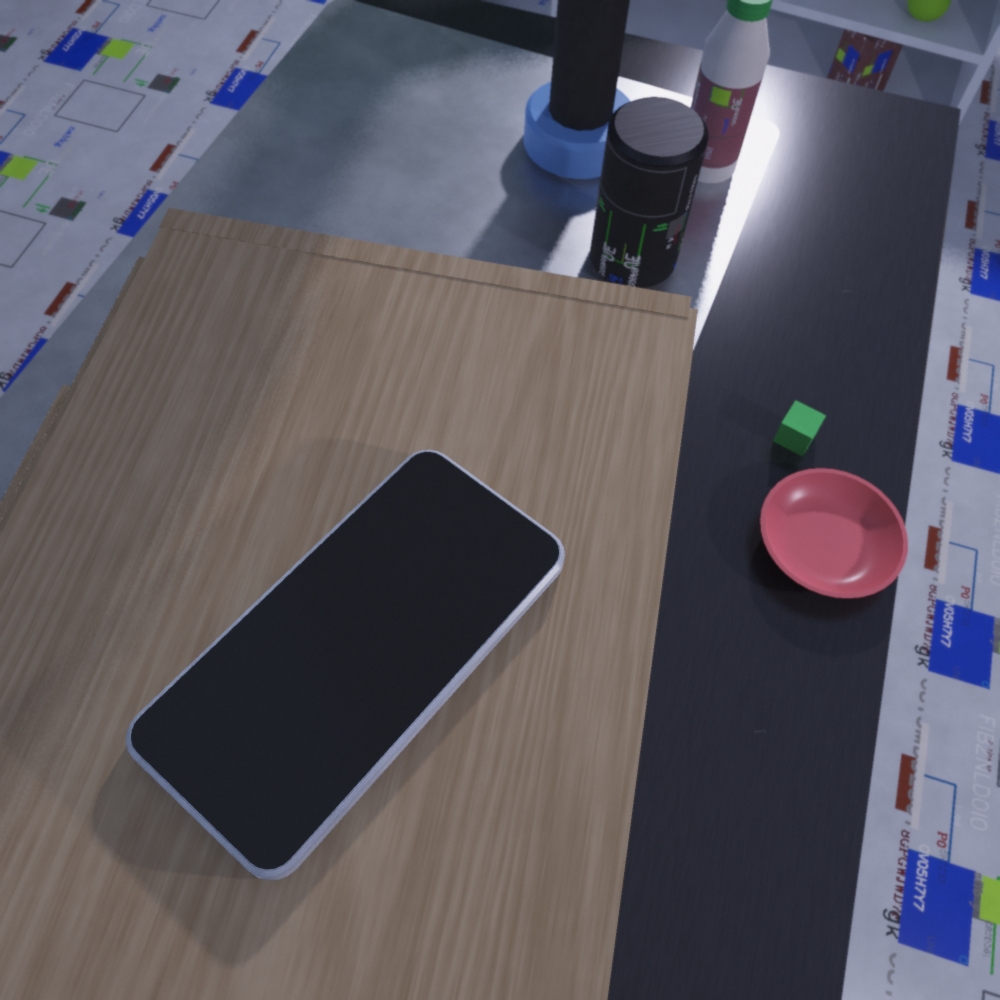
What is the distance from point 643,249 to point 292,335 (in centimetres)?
36.9

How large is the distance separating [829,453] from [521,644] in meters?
0.405

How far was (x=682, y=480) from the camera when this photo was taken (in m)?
0.649

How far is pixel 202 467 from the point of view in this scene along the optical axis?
0.360 m

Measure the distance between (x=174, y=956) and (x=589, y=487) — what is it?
200mm

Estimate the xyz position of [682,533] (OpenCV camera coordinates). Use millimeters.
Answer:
(117, 21, 629)

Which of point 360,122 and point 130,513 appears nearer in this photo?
point 130,513

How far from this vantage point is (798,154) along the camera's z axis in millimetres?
809

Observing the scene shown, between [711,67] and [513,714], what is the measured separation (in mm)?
566

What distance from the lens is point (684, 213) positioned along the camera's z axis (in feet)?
2.220

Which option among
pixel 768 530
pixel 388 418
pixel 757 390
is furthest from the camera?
pixel 757 390

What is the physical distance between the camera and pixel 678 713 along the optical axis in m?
0.570

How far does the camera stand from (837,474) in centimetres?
63.4

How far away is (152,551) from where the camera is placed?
342mm

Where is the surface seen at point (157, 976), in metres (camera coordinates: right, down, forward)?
(-0.096, 0.134, 0.276)

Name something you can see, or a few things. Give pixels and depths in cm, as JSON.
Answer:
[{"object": "can", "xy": [646, 189], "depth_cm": 64.5}, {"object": "cube", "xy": [799, 428], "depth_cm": 64.5}]

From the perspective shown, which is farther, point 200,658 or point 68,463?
point 68,463

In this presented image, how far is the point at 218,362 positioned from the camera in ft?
1.258
